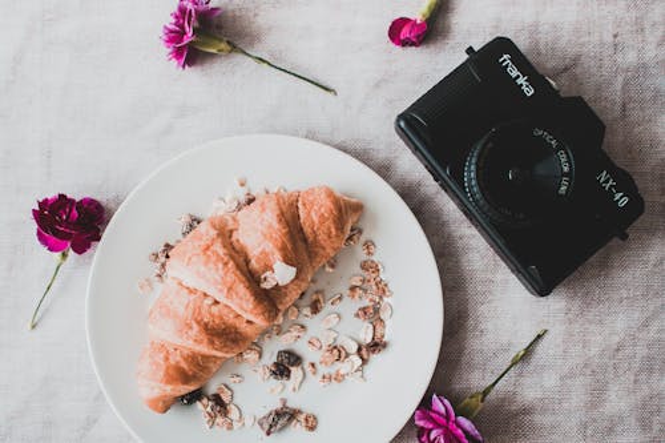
Q1. what is distance of the magenta flower @ 65,229 to the camera
A1. Roughly 64.4 cm from the viewpoint.

Q2. Depth of the croissant @ 233,288 from the viewer?
A2. Somewhere near 60.3 cm.

Q3. At what distance from the camera does the camera lens @ 519,174 appear?
A3. Maybe 60.0 cm.

Q4. Could you estimate how far the green flower stem @ 233,47 is from the camera?
A4. Maybe 66.0 cm.

Q5. What's the camera depth reading for the black camera @ 523,162?
A5. The camera is 60.6 cm from the black camera @ 523,162.

Q6. What depth would a depth sensor at the camera report for the spot at pixel 149,111?
A6. 66.7 cm from the camera.

